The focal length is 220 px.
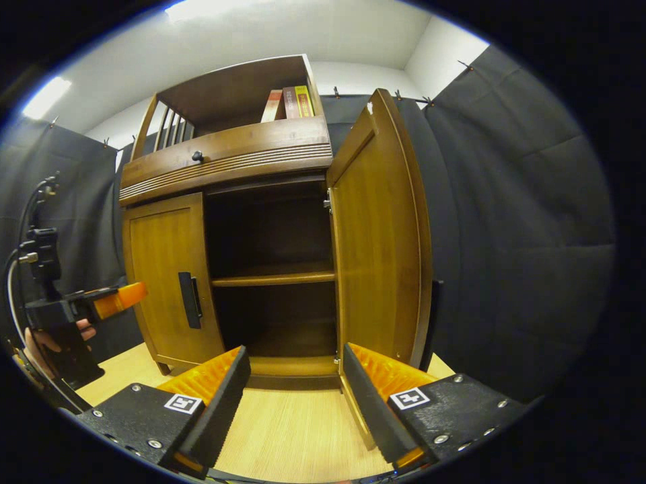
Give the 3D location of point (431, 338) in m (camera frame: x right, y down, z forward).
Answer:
(0.115, 0.108, 0.181)

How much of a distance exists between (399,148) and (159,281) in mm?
587

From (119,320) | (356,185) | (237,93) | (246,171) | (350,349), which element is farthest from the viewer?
(119,320)

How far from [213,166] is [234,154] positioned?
0.058 metres

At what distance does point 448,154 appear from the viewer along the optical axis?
3.043ft

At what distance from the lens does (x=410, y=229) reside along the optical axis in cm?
14.8

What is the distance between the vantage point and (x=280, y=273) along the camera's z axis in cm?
51.1

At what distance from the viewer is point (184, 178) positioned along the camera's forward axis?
1.354ft

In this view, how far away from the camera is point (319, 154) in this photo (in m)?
0.419

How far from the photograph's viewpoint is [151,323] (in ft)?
1.407

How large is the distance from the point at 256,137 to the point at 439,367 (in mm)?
886

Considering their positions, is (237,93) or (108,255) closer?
(237,93)

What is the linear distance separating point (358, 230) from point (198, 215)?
365mm

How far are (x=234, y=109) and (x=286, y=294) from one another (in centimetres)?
99.0

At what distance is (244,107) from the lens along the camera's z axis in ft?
2.471

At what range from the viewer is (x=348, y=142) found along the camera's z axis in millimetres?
250

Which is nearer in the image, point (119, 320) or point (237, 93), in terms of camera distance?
point (237, 93)

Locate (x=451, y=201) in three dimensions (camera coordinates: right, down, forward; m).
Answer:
(0.671, -0.235, 0.950)

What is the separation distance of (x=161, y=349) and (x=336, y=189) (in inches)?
27.54

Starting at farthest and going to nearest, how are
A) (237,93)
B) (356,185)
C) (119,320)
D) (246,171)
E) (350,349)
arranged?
(119,320) → (237,93) → (246,171) → (356,185) → (350,349)

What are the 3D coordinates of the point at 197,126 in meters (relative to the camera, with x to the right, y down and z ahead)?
(-0.612, -0.693, 0.822)

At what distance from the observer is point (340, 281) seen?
1.330 feet

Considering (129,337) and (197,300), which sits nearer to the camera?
(197,300)
